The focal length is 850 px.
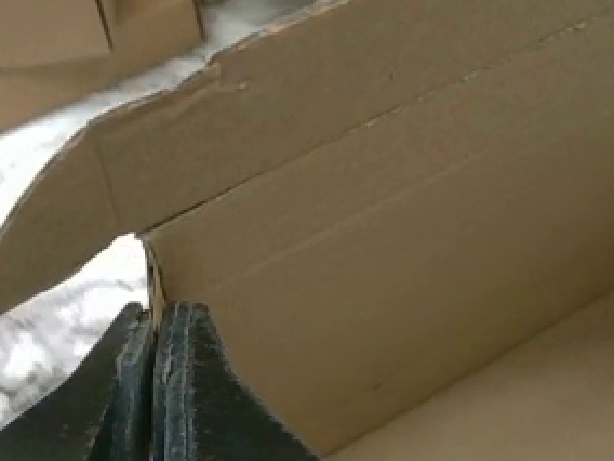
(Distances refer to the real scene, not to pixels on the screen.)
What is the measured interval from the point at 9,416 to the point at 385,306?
169 mm

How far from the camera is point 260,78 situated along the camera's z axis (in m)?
0.13

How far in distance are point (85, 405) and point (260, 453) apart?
0.02 meters

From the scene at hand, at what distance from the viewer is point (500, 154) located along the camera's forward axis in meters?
0.18

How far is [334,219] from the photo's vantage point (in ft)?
0.55

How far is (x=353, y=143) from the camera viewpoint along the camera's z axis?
0.15 metres

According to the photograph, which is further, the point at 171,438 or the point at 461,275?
the point at 461,275

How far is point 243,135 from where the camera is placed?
13.4 centimetres

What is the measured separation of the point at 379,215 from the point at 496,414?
5.09 inches

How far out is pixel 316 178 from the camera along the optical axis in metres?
0.15

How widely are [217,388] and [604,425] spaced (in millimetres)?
207

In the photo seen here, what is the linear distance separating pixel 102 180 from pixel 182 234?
0.02m

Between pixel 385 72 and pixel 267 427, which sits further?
pixel 385 72

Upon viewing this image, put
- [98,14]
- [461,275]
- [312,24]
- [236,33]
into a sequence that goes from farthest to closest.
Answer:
1. [236,33]
2. [98,14]
3. [461,275]
4. [312,24]

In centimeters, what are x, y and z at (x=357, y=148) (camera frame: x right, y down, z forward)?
(0.9, -1.5, 15.3)

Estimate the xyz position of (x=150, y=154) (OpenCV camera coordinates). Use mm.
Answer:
(-24, -11, 127)

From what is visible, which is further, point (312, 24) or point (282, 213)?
point (282, 213)

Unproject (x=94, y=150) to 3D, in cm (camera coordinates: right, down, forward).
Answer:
(-3.1, -1.2, 12.1)

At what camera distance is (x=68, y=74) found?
384 mm

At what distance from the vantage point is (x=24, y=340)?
324 mm

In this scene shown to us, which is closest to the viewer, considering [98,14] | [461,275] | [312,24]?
[312,24]

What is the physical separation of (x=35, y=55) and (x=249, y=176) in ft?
0.84

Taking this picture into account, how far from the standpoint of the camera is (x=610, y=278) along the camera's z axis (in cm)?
29.0
